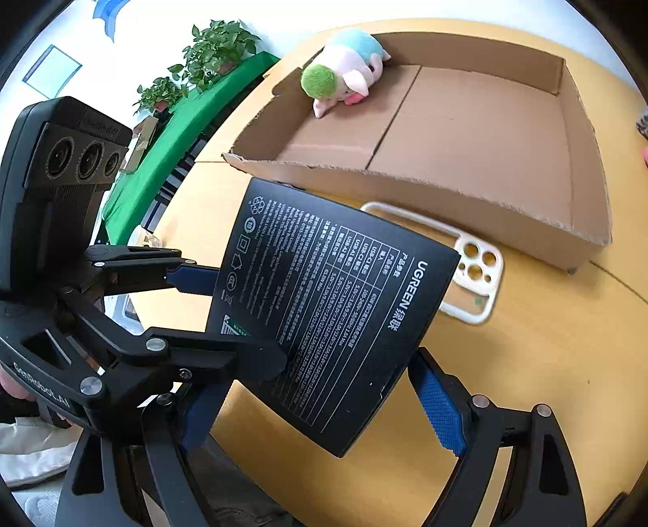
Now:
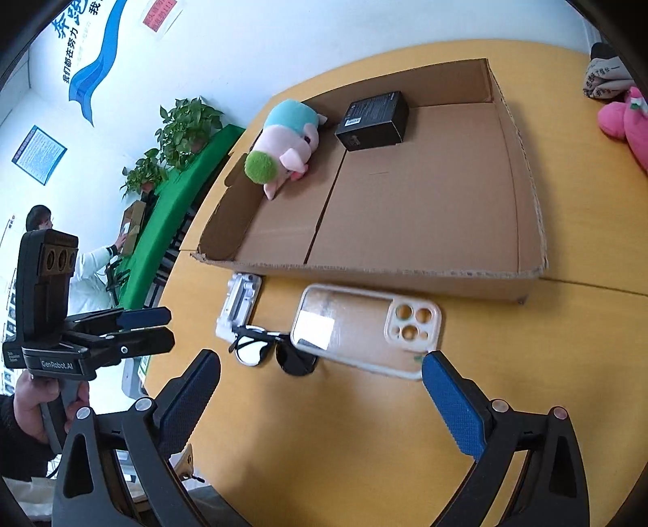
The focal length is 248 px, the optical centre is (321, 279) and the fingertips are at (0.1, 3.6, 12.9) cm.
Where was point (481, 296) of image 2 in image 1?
[541, 256]
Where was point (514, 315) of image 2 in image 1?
[564, 283]
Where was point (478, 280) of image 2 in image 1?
[552, 232]
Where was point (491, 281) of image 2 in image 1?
[562, 238]
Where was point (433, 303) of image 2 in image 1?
[498, 250]
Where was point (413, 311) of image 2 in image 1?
[479, 252]
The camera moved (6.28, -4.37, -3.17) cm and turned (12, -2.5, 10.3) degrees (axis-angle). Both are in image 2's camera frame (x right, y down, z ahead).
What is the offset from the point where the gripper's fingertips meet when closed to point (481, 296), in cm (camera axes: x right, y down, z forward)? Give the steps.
In image 1: (541, 256)
Lens distortion: too large to triangulate
Depth ≈ 18.0 cm
Right of the camera ≈ 13.7 cm
Down from the camera ≈ 1.4 cm
From the fingertips = (right, down, depth) − fingertips = (13.7, 1.4, 18.0) − (0.1, 3.6, 12.9) = (13.6, -2.2, 5.1) cm
Would the fingertips close on that exact spot? no
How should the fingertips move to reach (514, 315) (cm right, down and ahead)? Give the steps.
In image 1: (564, 283)
Lens distortion: too large to triangulate
Depth ≈ 17.3 cm
Right of the camera ≈ 17.7 cm
Down from the camera ≈ 3.3 cm
From the fingertips = (right, down, depth) − fingertips = (17.7, 3.3, 17.3) − (0.1, 3.6, 12.9) = (17.6, -0.3, 4.4) cm
Would the fingertips close on that exact spot? no
